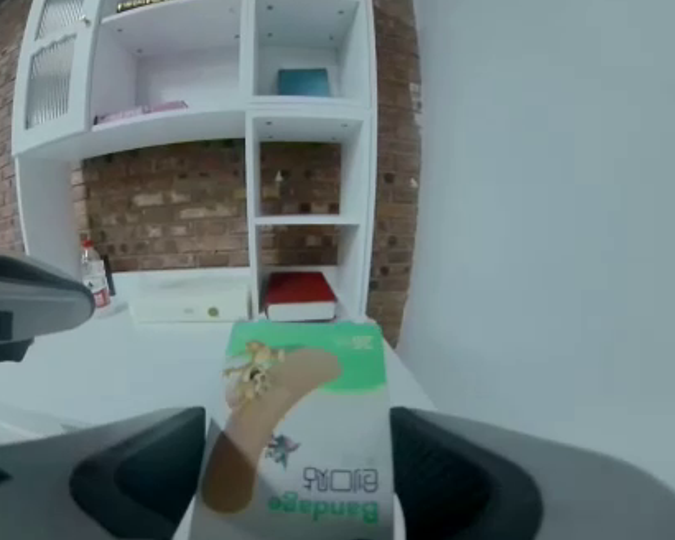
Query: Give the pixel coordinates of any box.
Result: <293, 502>
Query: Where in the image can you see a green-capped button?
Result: Not visible.
